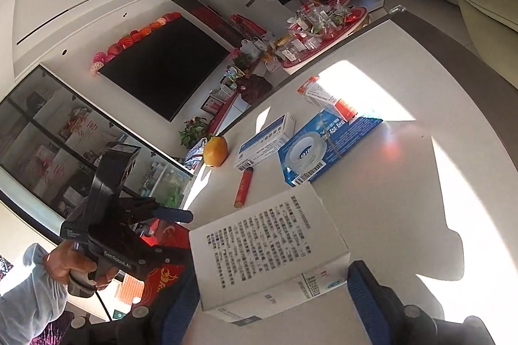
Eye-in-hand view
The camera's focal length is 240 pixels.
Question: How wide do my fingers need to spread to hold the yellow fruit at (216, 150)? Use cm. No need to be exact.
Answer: 6 centimeters

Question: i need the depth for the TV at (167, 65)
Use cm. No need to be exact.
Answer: 226 centimeters

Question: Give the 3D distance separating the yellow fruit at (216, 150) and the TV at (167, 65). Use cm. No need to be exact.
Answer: 255 centimeters

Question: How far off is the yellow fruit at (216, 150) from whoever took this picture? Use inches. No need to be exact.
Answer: 21 inches

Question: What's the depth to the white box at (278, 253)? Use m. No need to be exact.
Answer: 0.10 meters

